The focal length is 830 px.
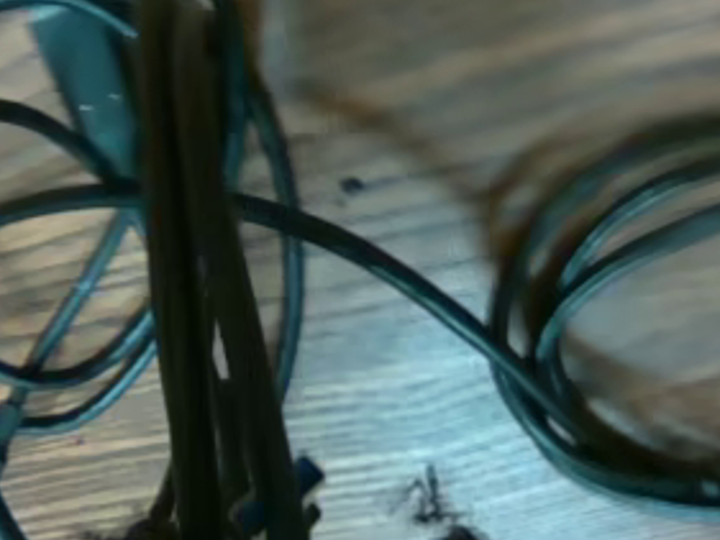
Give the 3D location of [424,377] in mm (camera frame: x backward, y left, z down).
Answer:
(-199, -15, 25)

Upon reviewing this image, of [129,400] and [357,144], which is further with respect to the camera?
[129,400]

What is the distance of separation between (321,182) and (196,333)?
8.8 centimetres

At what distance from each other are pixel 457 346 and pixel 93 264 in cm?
8.6

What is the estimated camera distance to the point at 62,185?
0.597 ft

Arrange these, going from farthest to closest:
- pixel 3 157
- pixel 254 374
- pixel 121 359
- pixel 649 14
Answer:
pixel 121 359 → pixel 3 157 → pixel 649 14 → pixel 254 374

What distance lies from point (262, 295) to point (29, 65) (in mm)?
71

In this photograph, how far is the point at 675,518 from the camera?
0.211 meters

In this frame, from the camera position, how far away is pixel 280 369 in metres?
0.196

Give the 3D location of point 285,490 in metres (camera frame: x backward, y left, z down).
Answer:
(-0.090, 0.008, 0.024)

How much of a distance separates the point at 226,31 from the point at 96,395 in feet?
0.331

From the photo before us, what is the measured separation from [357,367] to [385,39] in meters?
0.077

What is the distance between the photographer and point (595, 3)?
15.8cm

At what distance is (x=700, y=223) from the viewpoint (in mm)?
174

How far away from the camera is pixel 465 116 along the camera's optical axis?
0.556 ft

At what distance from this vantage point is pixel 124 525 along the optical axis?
0.228 m

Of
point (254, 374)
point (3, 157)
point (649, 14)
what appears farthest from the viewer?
point (3, 157)

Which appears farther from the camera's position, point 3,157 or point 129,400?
point 129,400

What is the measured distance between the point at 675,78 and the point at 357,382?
0.317 ft

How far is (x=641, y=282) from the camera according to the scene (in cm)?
18.4

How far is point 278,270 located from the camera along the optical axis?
18.8cm

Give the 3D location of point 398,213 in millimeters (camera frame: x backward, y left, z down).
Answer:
(-180, -8, -12)
